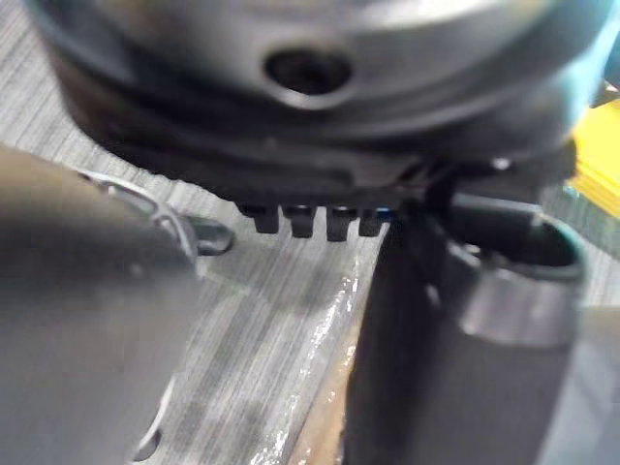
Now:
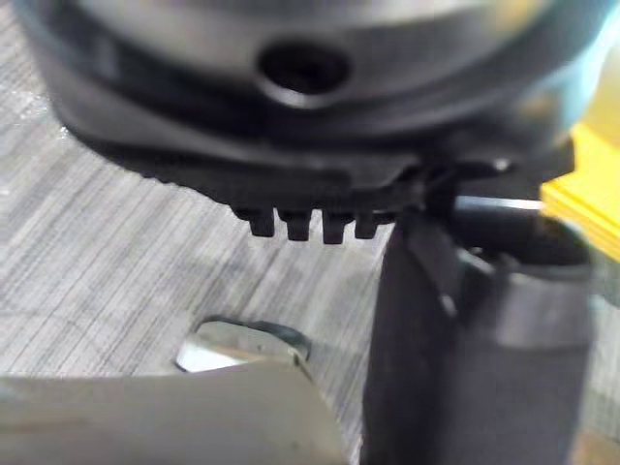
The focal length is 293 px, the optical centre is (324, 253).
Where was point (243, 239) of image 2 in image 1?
hidden
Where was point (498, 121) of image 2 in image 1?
on the gripper
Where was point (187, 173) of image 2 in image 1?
on the gripper
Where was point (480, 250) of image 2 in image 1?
on the gripper
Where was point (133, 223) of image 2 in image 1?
[27, 119]
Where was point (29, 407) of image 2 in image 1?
out of view
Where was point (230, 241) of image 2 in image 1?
hidden
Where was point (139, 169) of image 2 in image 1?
on the gripper
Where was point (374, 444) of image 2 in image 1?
on the gripper
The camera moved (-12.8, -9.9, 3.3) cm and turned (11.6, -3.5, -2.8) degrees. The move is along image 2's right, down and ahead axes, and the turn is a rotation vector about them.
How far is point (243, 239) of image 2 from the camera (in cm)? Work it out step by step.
Same point in image 1: hidden, so can't triangulate
Depth by eye ≈ 58.1 cm
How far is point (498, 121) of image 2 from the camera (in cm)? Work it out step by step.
Same point in image 1: it moves with the camera, so can't triangulate
Depth by eye ≈ 4.9 cm
